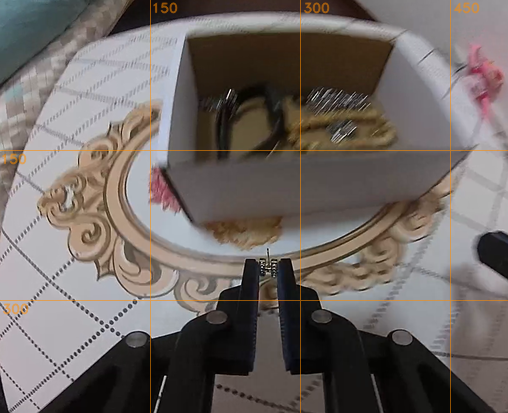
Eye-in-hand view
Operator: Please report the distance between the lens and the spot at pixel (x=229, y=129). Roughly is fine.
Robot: approx. 20 cm
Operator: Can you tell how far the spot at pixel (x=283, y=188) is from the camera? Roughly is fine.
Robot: approx. 13 cm
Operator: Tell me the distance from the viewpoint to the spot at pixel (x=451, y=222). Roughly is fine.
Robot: approx. 17 cm
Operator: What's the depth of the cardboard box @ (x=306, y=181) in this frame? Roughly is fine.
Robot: approx. 13 cm
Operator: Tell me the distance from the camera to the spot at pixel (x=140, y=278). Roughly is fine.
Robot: approx. 15 cm
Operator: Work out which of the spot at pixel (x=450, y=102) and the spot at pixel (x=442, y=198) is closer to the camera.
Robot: the spot at pixel (x=442, y=198)
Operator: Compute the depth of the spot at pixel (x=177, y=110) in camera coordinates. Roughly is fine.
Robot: approx. 13 cm
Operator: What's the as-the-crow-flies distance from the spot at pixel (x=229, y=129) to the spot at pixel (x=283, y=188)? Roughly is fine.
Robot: approx. 9 cm
